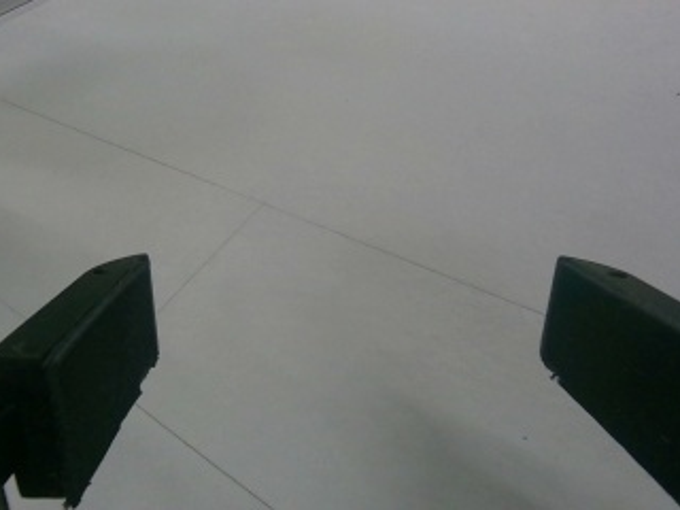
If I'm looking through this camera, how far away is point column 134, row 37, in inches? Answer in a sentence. From the lens, point column 134, row 37 is about 12.5 in away.
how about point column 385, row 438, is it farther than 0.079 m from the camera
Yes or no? Yes
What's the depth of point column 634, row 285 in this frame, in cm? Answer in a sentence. Looking through the camera, point column 634, row 285 is about 8.3 cm away.
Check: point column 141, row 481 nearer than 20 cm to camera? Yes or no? Yes
